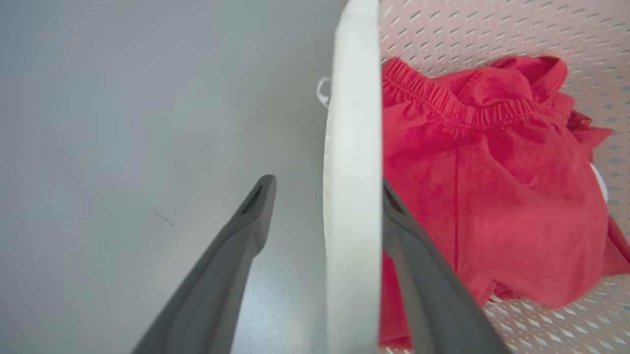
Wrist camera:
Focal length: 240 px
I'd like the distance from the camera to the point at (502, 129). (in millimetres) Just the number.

142

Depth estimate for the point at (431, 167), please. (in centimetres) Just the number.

14.0

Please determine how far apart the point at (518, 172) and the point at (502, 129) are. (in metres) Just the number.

0.030

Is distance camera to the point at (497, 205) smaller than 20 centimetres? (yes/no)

yes

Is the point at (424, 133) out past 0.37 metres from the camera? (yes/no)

no

